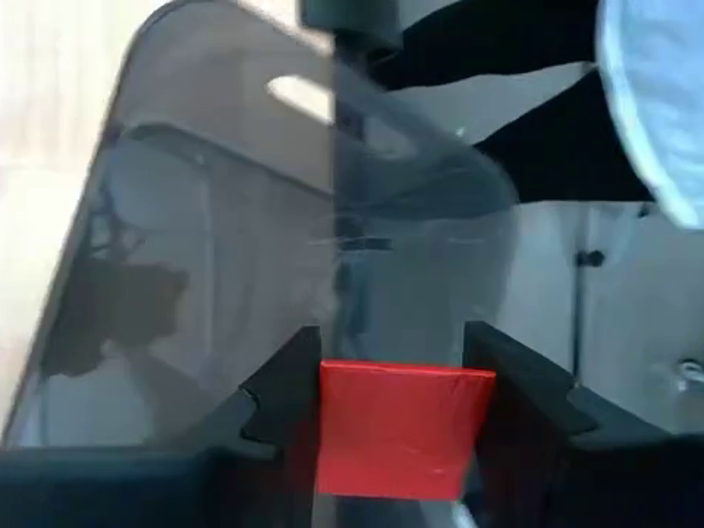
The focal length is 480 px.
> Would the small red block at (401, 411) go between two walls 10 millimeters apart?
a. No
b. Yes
a.
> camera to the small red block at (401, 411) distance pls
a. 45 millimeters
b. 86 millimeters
b.
